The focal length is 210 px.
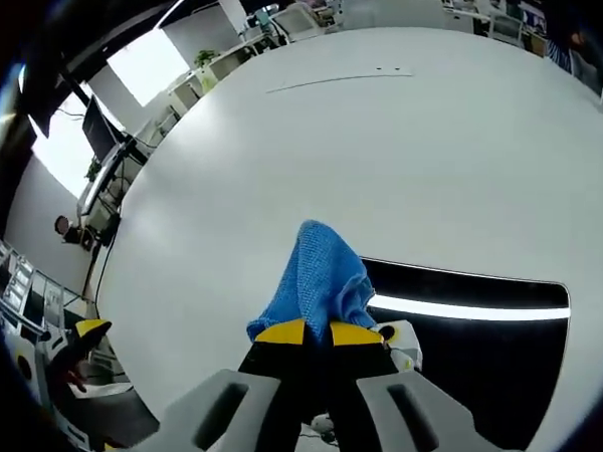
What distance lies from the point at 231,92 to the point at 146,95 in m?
4.68

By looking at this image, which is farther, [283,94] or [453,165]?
[283,94]

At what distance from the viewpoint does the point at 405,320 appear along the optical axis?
0.364ft

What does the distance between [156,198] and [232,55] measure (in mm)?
4048

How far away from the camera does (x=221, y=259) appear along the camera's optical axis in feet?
0.66

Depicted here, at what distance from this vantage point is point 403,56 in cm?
30.6

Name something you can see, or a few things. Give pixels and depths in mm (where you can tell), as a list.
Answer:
- dark mirror [475, 333]
- cloth [320, 278]: 110 mm

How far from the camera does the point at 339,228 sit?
170mm

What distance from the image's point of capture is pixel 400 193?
0.539 ft

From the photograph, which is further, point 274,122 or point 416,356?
point 274,122

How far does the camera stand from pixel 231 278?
18.5 cm

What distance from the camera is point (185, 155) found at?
386 millimetres

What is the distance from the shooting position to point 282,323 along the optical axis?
0.10 metres

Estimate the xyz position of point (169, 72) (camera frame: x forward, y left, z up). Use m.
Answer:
(3.051, 2.940, 3.385)

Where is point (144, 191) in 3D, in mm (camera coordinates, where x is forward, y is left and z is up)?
(410, 387, 85)

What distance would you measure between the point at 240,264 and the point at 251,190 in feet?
0.29

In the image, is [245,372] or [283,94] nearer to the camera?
[245,372]

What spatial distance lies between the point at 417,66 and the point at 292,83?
25.6 cm
